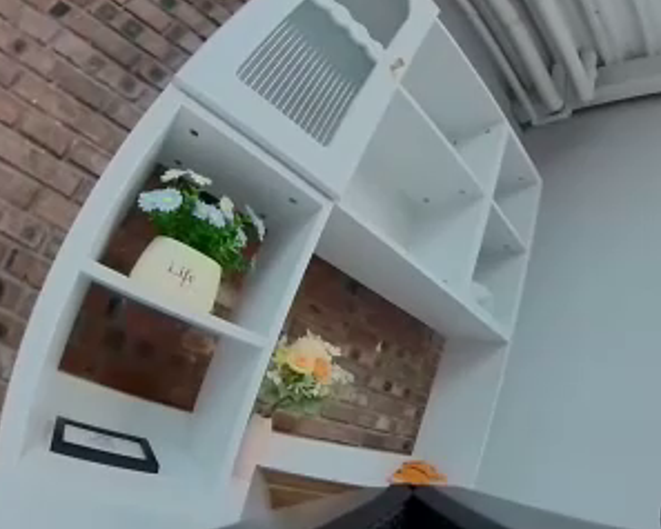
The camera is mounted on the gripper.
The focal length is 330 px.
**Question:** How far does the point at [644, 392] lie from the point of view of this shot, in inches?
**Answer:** Around 27.9 in

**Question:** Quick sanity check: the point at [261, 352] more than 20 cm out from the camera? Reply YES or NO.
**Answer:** YES

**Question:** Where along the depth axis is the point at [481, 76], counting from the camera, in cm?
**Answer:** Around 153.0 cm

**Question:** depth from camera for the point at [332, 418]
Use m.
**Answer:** Around 0.899 m

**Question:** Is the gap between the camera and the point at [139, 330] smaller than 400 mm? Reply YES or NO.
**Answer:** NO

